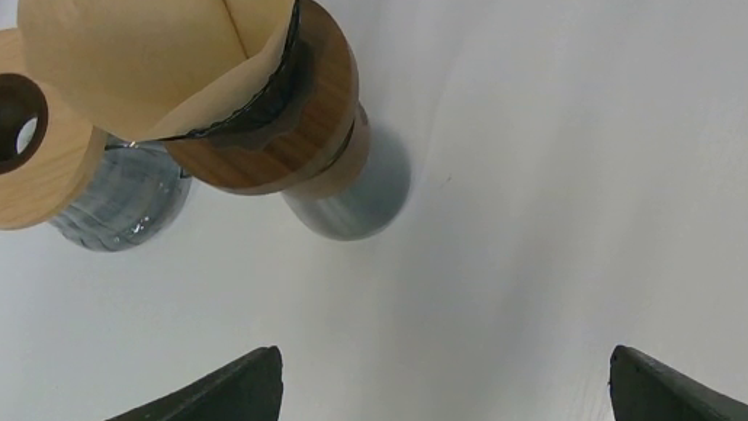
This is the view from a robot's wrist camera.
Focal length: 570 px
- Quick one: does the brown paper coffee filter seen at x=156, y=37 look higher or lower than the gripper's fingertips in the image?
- Higher.
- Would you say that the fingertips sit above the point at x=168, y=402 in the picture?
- Yes.
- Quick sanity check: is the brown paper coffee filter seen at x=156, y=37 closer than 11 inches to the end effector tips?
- Yes.
